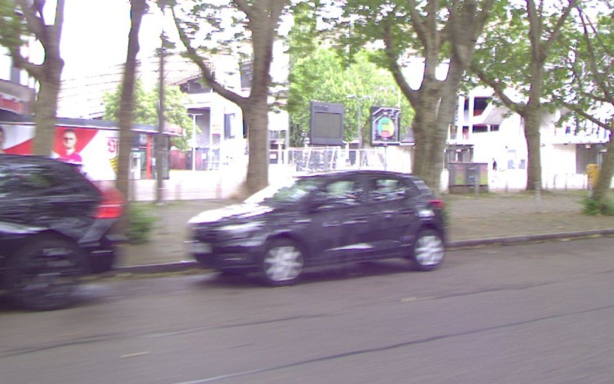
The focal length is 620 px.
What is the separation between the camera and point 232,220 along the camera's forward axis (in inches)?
314

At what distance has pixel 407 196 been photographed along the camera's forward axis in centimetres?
940

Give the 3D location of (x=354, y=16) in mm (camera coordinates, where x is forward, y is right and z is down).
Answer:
(24483, 1870, -6698)

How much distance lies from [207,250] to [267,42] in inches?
477

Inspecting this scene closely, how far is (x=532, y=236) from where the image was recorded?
13952 mm

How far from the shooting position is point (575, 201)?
22.3 m

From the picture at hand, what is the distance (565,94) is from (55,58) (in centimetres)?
2689

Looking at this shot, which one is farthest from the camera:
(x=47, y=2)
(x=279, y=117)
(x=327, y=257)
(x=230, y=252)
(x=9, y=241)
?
(x=279, y=117)

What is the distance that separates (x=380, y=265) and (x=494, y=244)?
3.74 meters

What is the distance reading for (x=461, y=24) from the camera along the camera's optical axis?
48.0 feet

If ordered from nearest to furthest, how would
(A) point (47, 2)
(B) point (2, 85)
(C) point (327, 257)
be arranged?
(C) point (327, 257) → (A) point (47, 2) → (B) point (2, 85)

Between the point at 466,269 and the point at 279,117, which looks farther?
the point at 279,117

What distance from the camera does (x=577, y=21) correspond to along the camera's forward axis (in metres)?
40.0

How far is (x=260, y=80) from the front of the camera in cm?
2011

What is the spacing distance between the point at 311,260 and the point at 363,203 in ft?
3.64

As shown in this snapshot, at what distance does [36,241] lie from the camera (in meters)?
6.38

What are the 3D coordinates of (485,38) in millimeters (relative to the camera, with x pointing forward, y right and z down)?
(34511, 9761, -8118)

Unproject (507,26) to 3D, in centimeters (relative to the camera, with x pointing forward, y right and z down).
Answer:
(3940, 1253, -1003)

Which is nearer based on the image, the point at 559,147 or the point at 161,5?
the point at 161,5

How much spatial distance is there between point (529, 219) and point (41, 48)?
43.4 feet

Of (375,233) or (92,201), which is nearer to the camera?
(92,201)

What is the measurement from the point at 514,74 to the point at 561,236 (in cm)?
2170

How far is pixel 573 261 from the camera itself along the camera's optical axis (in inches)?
393
